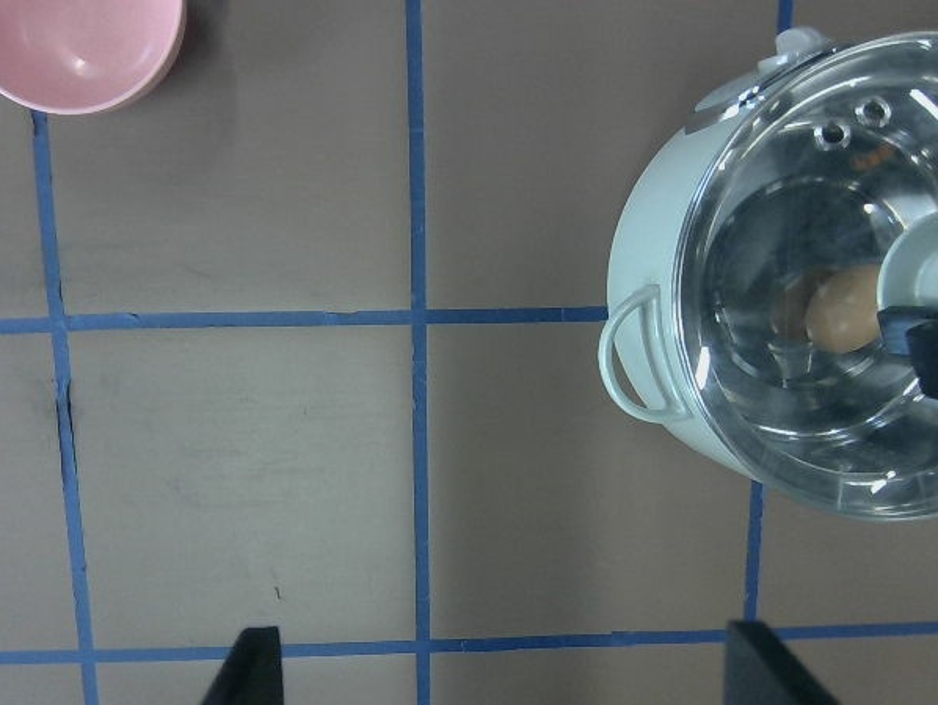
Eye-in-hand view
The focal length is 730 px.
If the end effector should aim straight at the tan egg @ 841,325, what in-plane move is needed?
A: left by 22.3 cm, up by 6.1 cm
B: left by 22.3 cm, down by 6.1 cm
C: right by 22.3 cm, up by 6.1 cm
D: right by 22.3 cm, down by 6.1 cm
C

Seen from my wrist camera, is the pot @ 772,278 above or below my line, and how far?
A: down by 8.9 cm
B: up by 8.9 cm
B

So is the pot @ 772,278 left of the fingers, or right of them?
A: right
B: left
A

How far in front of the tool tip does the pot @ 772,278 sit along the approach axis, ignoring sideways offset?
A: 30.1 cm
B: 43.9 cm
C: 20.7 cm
A

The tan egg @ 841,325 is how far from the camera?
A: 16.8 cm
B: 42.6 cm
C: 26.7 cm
B

